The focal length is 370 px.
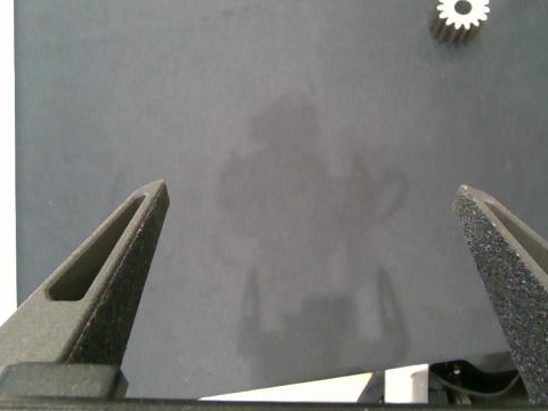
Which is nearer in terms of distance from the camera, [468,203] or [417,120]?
[468,203]

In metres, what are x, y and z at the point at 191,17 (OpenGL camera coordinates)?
(-0.084, 0.191, -0.376)

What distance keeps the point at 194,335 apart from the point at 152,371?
0.153 feet

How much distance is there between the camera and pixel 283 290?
0.313m

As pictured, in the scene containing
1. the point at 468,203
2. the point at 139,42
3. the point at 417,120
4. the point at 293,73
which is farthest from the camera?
the point at 139,42

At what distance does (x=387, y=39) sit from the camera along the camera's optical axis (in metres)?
0.345

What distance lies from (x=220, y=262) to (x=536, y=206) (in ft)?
0.881

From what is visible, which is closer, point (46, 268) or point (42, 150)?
point (46, 268)

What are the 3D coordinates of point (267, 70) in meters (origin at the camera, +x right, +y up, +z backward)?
(-0.006, 0.130, -0.354)

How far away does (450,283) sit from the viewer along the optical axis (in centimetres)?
29.7

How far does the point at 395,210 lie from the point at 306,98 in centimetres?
13.1

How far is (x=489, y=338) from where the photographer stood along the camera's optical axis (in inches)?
11.24

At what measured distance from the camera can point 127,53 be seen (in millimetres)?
376

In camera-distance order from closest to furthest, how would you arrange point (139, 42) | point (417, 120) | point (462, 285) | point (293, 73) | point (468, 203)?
point (468, 203)
point (462, 285)
point (417, 120)
point (293, 73)
point (139, 42)

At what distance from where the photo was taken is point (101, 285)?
0.080 meters

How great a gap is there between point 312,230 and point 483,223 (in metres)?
0.216

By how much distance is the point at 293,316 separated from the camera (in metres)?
0.307

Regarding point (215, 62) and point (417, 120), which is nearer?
point (417, 120)

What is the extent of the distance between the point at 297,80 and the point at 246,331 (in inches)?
9.11

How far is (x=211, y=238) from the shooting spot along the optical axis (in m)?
0.329

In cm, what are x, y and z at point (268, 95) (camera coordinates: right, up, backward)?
(-0.4, 10.4, -34.9)

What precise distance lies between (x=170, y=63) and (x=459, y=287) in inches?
13.18

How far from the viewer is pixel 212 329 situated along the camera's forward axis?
0.313 metres
